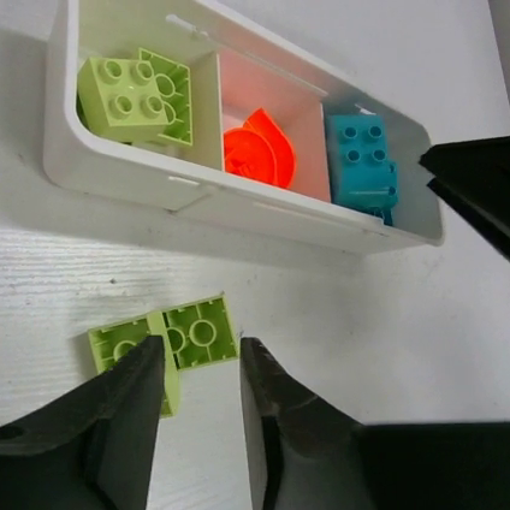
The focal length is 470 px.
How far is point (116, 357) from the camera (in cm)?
21.9
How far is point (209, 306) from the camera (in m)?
0.235
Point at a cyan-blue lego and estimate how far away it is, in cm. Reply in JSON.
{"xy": [363, 173], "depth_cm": 29.3}
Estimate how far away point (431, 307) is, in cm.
43.4
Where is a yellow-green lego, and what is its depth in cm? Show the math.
Pixel: (173, 77)
Edge pixels: (162, 57), (182, 146)
Size in the image = sqrt((182 - 162)^2 + (146 - 57)^2) = 91 px
True size: about 5.1 cm
Distance = focal length * true size / size in the image = 470 * 5.1 / 91 = 26.3 cm
